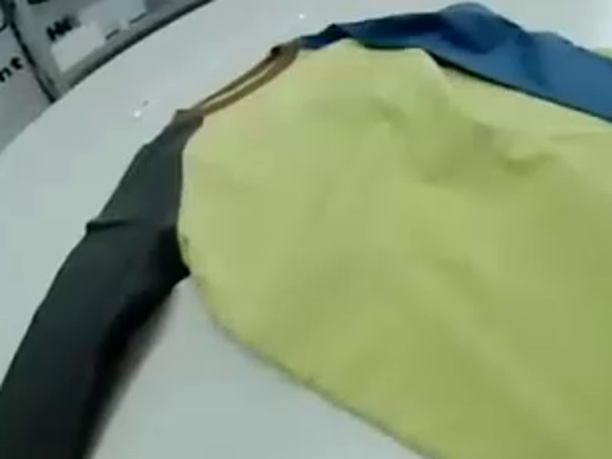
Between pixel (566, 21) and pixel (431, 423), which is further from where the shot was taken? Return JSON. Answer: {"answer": "pixel (566, 21)"}
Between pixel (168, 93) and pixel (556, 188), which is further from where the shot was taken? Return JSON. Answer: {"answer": "pixel (168, 93)"}
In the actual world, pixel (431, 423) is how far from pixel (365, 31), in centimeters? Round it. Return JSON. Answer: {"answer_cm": 36}
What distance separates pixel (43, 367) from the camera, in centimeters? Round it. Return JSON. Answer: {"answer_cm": 21}
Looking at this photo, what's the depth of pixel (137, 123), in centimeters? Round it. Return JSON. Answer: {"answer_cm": 44}
